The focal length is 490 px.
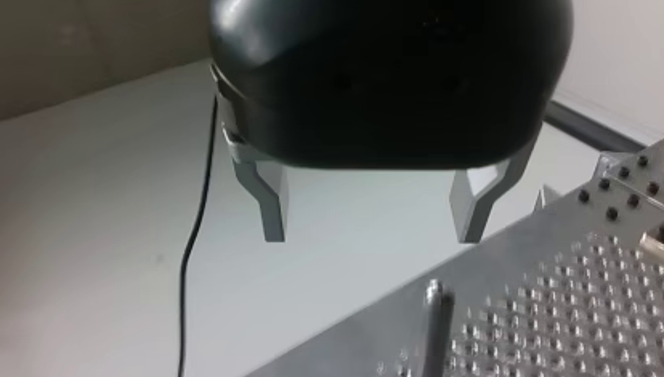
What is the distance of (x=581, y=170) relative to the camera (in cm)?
153.5

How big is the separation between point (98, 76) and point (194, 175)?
33.00 inches

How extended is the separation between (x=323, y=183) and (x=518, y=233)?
1.161 metres

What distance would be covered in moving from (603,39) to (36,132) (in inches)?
82.53

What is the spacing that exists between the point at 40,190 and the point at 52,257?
1.134 ft

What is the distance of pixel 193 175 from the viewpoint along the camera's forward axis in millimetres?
1614

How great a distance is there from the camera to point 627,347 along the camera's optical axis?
0.331 metres

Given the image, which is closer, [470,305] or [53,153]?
[470,305]

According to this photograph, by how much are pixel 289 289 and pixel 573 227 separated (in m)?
0.904

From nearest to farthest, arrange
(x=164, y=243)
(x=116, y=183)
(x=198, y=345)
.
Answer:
(x=198, y=345) < (x=164, y=243) < (x=116, y=183)

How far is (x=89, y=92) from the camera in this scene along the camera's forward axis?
209.5 cm

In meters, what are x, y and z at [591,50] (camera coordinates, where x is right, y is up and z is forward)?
(0.916, 0.487, 1.737)

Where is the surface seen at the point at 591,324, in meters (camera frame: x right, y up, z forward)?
(0.186, -0.098, 0.347)

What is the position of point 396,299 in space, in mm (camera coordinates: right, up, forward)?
(50, -86, 375)

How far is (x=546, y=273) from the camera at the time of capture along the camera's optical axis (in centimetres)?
38.7

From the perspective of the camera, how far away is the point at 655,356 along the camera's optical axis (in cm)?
32.4

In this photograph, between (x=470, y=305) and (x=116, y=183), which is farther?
(x=116, y=183)

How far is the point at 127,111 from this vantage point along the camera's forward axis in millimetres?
1983

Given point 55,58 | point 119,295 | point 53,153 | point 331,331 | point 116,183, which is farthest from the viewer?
point 55,58

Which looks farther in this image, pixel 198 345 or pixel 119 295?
pixel 119 295

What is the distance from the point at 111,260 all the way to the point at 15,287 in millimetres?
242

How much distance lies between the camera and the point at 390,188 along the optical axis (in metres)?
1.535

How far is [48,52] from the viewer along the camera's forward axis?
1948 millimetres
